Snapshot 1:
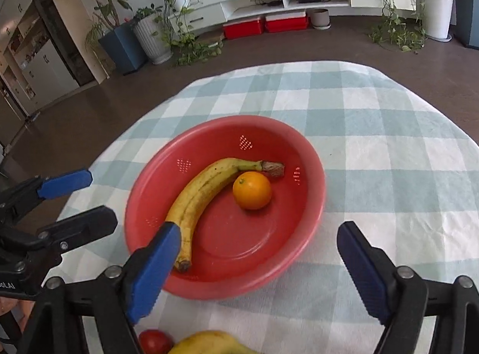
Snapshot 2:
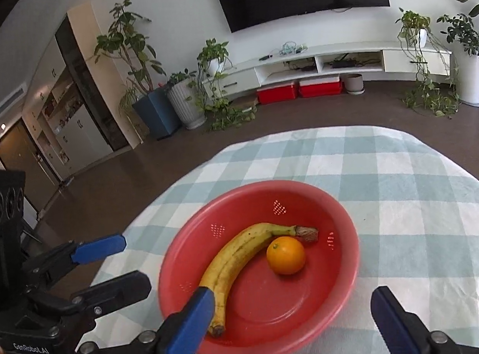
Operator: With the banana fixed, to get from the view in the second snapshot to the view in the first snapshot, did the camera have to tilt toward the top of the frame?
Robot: no
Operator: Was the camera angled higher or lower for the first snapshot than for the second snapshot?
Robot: lower
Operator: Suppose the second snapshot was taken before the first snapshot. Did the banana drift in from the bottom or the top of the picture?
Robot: the bottom
